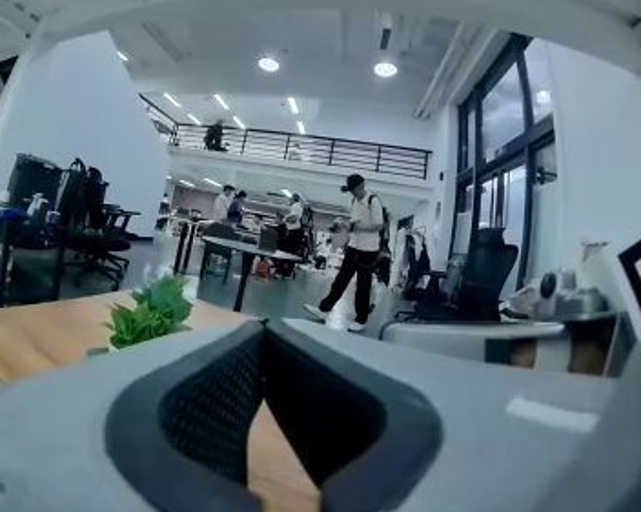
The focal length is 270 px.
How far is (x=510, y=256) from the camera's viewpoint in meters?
2.024

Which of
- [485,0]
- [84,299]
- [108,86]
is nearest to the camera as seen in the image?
[84,299]

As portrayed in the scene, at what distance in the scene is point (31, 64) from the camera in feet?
4.709

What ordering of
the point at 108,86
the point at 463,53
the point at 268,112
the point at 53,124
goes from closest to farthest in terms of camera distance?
the point at 53,124 → the point at 108,86 → the point at 463,53 → the point at 268,112

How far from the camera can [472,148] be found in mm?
5506

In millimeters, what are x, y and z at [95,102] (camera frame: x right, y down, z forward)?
(-3258, -2116, 2730)

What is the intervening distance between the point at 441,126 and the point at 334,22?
3639 millimetres

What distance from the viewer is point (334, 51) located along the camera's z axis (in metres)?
5.032

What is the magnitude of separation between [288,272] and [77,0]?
17.783ft

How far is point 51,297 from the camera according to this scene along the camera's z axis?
1432 millimetres

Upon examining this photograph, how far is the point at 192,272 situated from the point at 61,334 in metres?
3.486

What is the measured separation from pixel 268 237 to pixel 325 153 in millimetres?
4985

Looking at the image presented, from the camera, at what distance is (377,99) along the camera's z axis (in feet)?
21.063

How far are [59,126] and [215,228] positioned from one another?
251.0 cm

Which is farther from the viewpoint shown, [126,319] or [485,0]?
[485,0]

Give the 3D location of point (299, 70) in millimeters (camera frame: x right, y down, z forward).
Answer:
(-373, -4495, 5697)

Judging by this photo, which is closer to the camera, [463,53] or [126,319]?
[126,319]

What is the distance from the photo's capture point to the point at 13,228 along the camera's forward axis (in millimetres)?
1030

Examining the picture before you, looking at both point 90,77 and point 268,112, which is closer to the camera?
point 90,77

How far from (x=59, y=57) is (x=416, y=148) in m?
7.421

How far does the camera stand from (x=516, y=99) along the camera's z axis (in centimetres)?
371.2

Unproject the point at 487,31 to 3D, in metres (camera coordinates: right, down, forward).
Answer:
(2.975, -3.435, 3.358)

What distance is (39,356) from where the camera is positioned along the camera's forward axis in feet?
1.528
